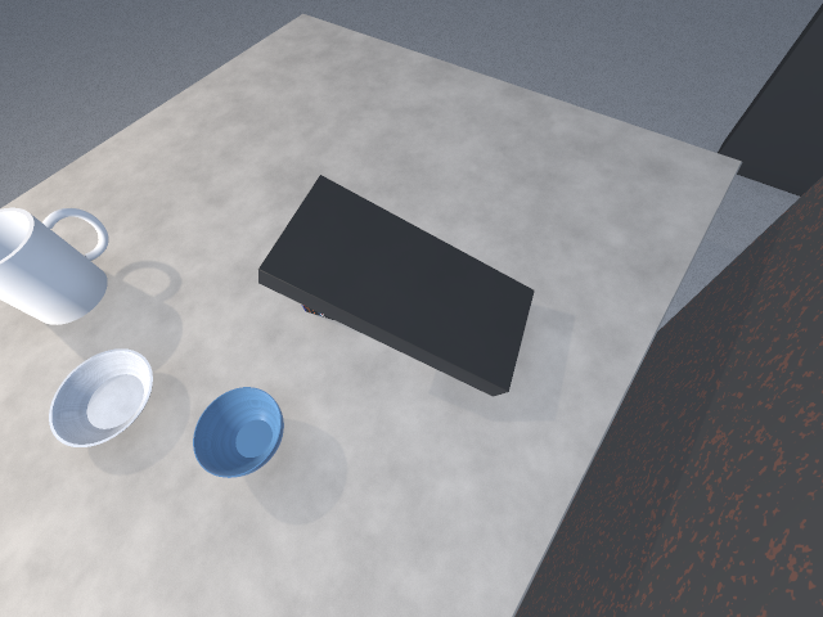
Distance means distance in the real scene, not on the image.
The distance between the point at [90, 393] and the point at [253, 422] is 0.186m.
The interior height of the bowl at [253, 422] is 0.037m.
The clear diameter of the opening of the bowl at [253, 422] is 0.079m.
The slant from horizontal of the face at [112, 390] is 0°.
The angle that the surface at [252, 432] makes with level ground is 0°.
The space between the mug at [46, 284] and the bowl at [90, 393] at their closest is 0.088m.
